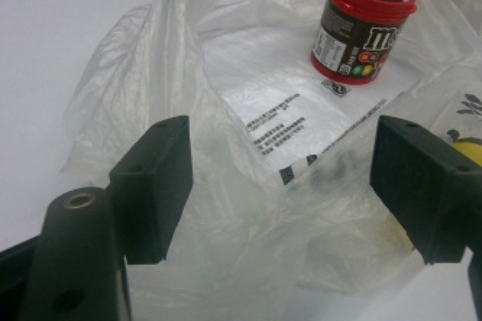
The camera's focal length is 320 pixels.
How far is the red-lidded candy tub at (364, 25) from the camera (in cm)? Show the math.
Real size: about 6.0 cm
Edges: (321, 15), (397, 37)
Size in pixels = sqrt((397 - 321)^2 + (37 - 15)^2) = 79 px
Distance from the camera = focal length * real size / size in pixels = 320 * 6.0 / 79 = 24.3 cm
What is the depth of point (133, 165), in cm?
7.5
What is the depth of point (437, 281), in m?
0.171
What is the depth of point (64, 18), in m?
0.285
